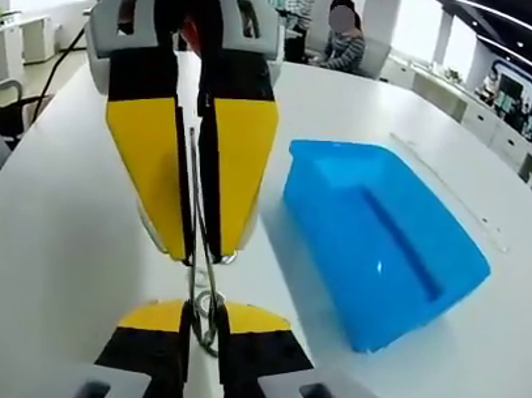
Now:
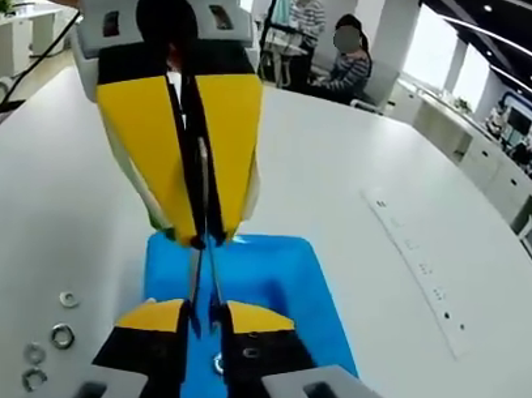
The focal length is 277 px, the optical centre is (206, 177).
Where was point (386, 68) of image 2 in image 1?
[378, 44]
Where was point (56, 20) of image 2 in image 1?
[46, 26]
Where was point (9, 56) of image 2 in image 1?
[4, 66]
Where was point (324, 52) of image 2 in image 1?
[316, 34]
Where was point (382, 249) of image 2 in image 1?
[424, 173]
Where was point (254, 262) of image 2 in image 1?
[354, 169]
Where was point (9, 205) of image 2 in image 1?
[106, 155]
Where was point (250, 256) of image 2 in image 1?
[353, 162]
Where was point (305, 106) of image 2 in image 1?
[323, 75]
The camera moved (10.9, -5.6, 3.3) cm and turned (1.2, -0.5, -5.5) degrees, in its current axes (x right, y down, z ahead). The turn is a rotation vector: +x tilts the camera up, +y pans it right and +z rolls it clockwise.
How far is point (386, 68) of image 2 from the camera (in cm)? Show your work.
Same point in image 1: (378, 44)
Lens distortion: too large to triangulate
Depth ≈ 178.6 cm
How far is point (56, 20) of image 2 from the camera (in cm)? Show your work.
Same point in image 1: (46, 26)
Lens distortion: too large to triangulate
Depth ≈ 320.6 cm
